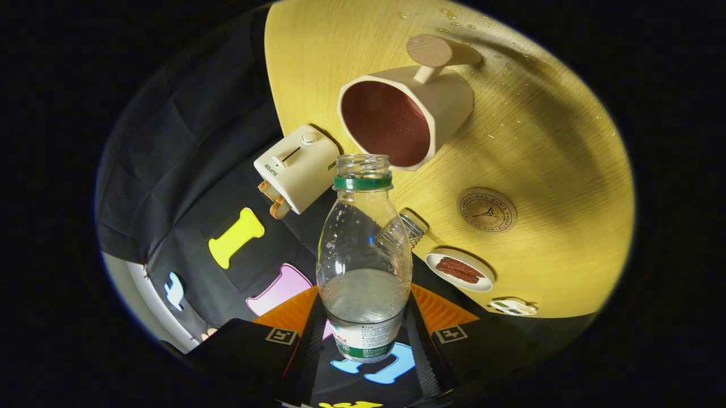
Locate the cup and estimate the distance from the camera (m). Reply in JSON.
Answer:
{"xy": [406, 116], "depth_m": 0.149}

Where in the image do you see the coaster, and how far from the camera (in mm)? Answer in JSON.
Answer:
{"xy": [486, 210], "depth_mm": 241}

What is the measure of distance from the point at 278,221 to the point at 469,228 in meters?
0.641

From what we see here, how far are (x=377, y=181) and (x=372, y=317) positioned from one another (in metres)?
0.090

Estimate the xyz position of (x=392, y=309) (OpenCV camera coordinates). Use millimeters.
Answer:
(15, 68, 98)

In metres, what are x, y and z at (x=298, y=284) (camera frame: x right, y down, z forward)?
(-0.242, 0.295, 0.575)

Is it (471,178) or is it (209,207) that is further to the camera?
(209,207)

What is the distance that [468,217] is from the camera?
289 mm

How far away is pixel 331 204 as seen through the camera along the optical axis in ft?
2.245

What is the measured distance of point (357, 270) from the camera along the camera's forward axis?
3.61 inches

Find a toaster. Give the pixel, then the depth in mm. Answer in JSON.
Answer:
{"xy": [295, 168], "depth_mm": 323}

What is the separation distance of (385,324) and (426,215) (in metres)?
0.318

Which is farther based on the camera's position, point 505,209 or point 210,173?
point 210,173

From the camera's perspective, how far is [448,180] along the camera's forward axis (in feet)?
0.849

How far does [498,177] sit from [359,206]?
0.635ft

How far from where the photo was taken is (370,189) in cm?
9.1

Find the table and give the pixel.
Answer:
[544,187]

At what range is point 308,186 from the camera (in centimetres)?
36.9

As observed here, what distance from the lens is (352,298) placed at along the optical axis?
0.306 feet

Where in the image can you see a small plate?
(459,270)

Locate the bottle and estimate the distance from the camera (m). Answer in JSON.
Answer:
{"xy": [364, 260], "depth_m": 0.091}

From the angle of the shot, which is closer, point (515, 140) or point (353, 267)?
point (353, 267)

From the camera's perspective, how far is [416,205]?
0.382 m
